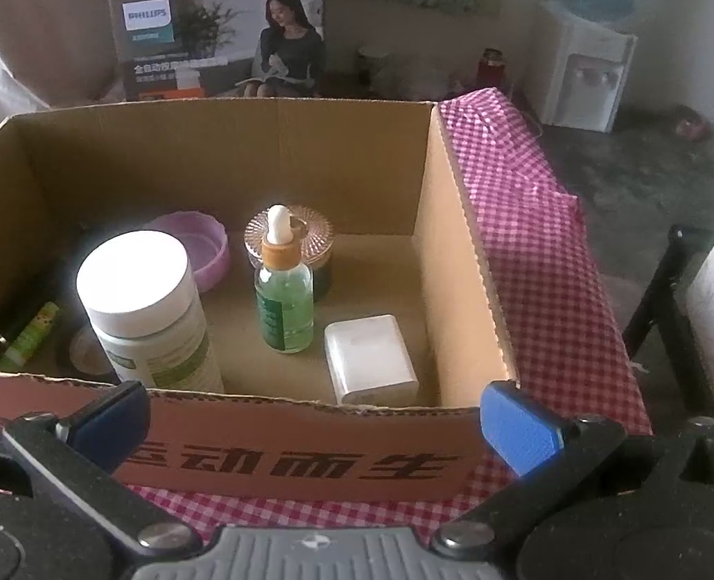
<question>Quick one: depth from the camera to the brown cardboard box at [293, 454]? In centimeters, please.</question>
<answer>18.6</answer>
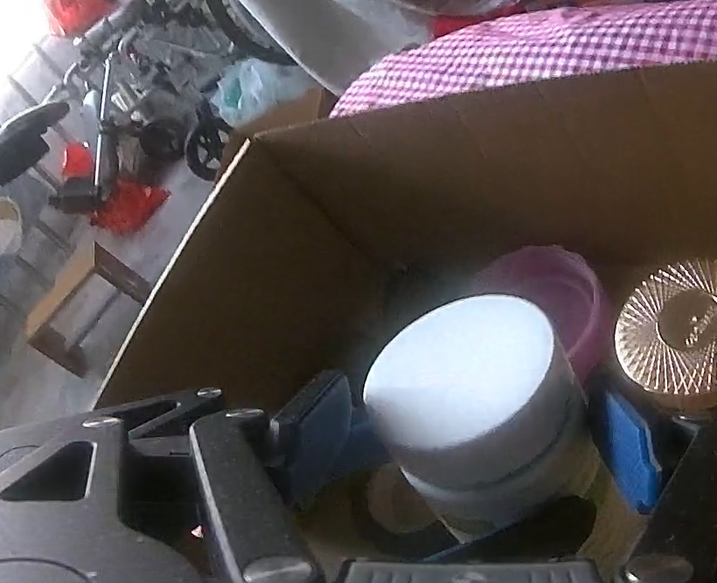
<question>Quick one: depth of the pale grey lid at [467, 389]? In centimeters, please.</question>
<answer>12.3</answer>
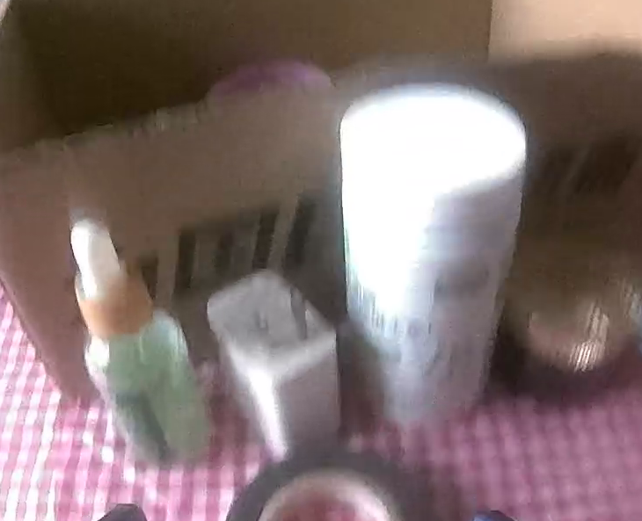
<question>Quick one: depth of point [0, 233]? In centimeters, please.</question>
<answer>17.0</answer>
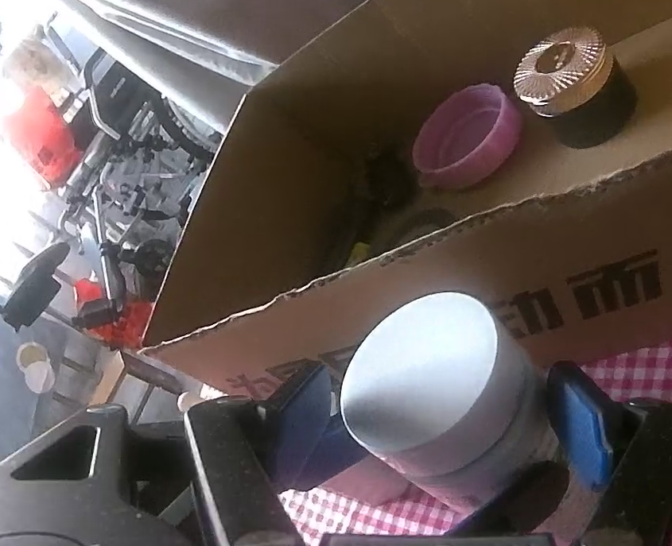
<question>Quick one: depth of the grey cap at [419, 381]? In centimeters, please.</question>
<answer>12.5</answer>
